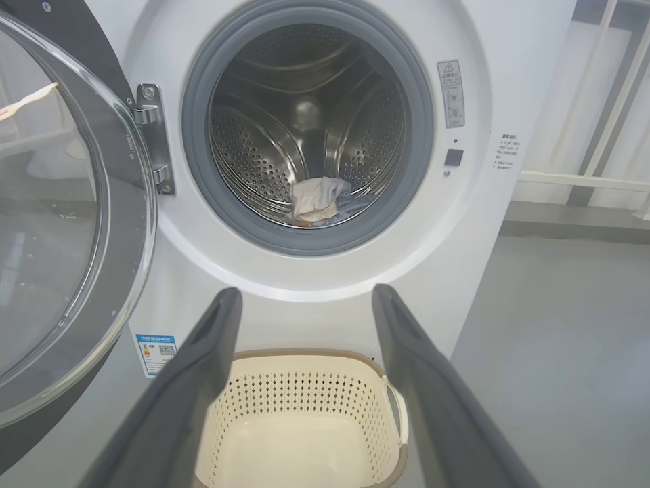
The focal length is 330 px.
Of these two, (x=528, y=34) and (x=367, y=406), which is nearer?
(x=528, y=34)

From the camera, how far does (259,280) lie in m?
0.524

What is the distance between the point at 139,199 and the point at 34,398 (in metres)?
0.171

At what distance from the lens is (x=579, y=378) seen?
2.327 feet

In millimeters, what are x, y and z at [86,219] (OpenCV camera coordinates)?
(-233, -24, 313)

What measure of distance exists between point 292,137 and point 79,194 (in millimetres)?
502

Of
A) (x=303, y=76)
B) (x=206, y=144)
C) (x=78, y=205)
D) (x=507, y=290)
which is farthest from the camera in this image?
(x=507, y=290)

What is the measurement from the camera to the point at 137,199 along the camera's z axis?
0.292 metres

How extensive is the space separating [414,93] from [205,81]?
252mm

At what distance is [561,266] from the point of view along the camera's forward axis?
3.717 feet

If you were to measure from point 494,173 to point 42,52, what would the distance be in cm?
48.8

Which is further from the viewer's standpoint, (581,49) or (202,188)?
(581,49)

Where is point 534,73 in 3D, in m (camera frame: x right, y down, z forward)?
(0.252, -0.204, 0.389)

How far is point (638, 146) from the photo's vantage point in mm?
1334

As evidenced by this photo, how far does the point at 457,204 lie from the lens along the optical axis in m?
0.480

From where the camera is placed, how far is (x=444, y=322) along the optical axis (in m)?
0.575

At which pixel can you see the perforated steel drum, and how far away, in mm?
(262,156), 766 mm

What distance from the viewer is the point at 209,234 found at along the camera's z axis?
1.576 feet
